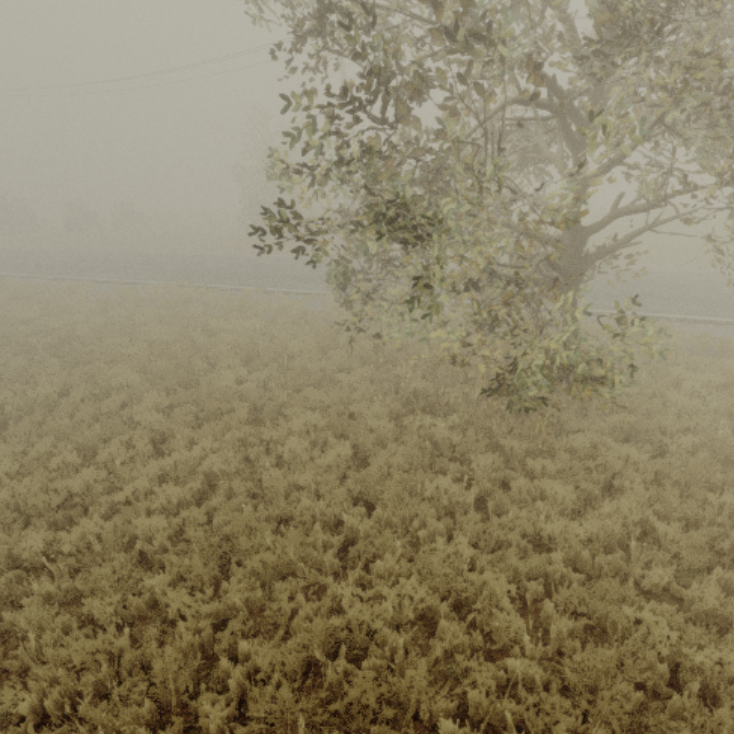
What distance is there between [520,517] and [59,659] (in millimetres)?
5800

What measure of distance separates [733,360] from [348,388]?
8667mm

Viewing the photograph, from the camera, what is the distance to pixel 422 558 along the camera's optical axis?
19.8 ft

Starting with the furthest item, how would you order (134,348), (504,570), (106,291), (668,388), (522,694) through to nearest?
(106,291)
(134,348)
(668,388)
(504,570)
(522,694)

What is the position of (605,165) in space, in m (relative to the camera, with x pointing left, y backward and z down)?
(-4.24, -8.54, -3.56)

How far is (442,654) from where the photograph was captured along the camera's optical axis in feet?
16.6

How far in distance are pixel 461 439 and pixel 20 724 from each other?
6876 millimetres

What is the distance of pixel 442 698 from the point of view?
4.46m

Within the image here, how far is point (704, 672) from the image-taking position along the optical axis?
4.50 meters

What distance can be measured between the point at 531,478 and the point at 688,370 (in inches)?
252

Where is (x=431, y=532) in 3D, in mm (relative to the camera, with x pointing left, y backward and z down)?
(-938, -6730, 2377)

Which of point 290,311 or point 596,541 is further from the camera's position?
point 290,311

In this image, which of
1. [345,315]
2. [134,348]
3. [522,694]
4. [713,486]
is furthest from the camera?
[345,315]

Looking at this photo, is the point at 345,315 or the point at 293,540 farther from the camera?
the point at 345,315

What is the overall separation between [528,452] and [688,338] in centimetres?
814

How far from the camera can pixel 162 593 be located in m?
6.03

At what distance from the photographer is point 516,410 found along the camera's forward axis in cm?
980

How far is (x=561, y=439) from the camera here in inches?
340

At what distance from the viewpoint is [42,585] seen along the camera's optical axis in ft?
20.1

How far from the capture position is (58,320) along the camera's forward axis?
1756cm

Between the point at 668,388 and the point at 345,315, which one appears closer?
the point at 668,388

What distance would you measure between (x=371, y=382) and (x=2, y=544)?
7383 millimetres
